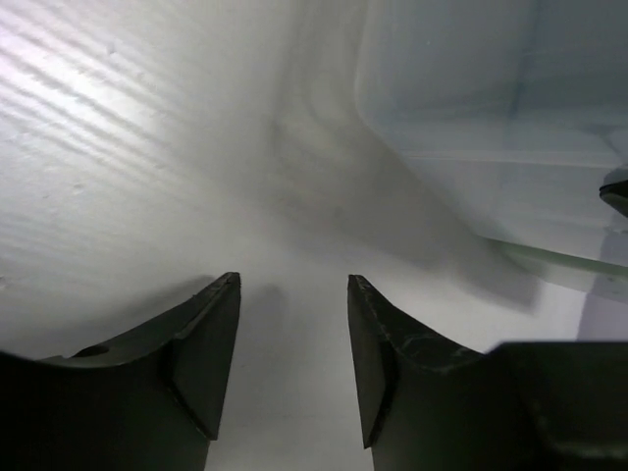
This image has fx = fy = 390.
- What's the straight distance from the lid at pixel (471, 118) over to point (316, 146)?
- Somewhere around 79 mm.
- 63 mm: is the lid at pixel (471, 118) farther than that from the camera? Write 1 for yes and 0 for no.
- 1
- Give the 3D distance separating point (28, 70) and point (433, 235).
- I get 240 mm.
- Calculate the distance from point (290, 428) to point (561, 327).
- That's roughly 526 mm.
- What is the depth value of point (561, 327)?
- It's 560 mm away.
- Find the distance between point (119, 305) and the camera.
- 134 mm from the camera.
